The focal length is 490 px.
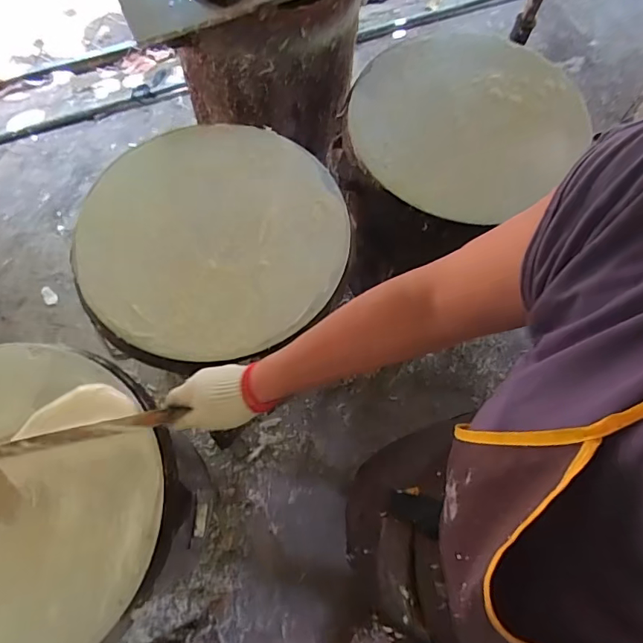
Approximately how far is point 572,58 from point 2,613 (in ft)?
8.595

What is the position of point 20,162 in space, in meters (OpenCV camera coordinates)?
(-1.063, -0.561, 1.721)

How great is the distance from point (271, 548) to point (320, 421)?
1.186ft

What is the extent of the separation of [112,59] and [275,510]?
1.891 metres

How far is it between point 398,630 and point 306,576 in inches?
33.40

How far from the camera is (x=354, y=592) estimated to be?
1.284m

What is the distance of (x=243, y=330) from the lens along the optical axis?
2.156 feet

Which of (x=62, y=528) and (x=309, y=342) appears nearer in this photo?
(x=309, y=342)

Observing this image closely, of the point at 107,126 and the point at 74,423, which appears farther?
the point at 107,126

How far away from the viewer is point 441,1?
218.1 centimetres

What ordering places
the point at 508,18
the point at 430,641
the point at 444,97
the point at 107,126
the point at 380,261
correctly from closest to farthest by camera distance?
the point at 430,641 → the point at 444,97 → the point at 380,261 → the point at 107,126 → the point at 508,18

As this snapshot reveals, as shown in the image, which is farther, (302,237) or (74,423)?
(302,237)

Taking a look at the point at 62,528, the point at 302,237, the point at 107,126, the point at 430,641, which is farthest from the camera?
the point at 107,126

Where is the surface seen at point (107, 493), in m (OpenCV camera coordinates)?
(-0.252, 0.203, 0.575)

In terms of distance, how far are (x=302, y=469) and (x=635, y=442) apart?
121.8 cm

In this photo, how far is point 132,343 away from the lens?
649mm

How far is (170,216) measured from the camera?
694 mm

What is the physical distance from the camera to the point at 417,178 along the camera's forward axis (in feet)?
2.474

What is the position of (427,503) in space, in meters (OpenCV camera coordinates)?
(0.101, 0.173, 0.464)

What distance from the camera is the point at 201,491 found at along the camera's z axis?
2.997 feet

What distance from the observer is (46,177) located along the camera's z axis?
5.679 ft

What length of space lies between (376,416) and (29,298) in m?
1.148

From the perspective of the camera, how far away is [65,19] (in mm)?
2176
